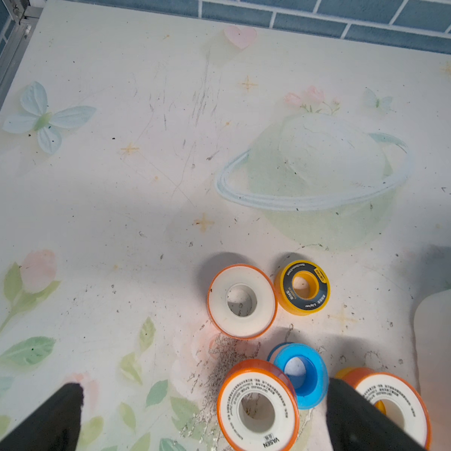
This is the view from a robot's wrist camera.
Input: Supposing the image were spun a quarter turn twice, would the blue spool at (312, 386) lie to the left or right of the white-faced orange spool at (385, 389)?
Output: Right
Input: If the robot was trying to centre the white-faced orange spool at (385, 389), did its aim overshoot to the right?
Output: No
